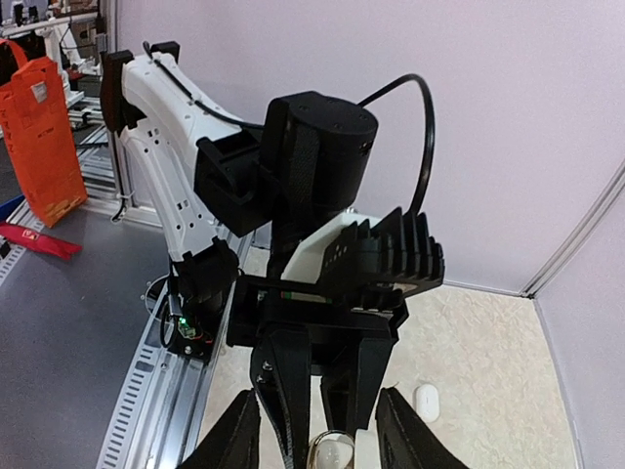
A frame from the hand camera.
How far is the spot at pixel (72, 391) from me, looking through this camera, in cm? 36.8 cm
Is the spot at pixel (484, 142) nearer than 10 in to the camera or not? Nope
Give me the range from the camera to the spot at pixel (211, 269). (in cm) 43.0 cm
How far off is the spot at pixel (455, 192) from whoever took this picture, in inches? 23.5 in
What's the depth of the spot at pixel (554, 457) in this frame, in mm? 416 mm
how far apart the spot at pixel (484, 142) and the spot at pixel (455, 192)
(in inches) 4.6 in
